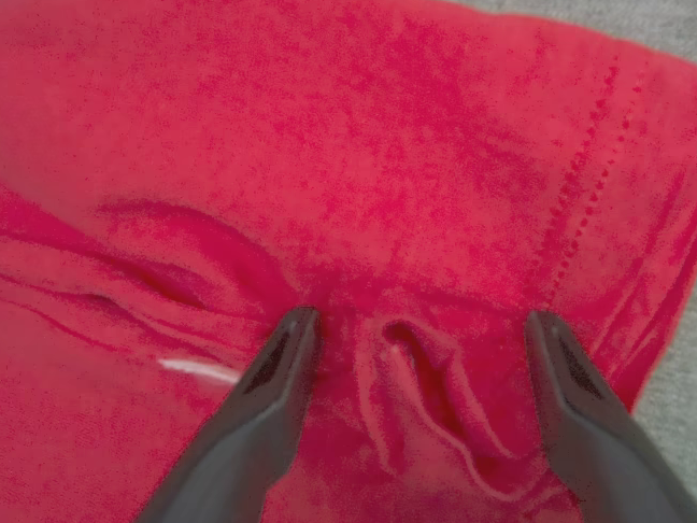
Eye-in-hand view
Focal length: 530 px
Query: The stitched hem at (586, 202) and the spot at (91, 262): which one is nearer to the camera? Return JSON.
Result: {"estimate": "stitched hem at (586, 202)"}
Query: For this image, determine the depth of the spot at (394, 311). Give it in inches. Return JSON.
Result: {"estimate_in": 4.0}
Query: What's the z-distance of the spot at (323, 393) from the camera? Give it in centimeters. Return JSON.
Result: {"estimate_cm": 10.8}
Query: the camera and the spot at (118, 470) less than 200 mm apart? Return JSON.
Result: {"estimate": true}
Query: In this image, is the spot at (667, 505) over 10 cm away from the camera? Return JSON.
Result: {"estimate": false}
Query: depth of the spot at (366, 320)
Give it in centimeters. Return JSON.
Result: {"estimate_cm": 10.4}
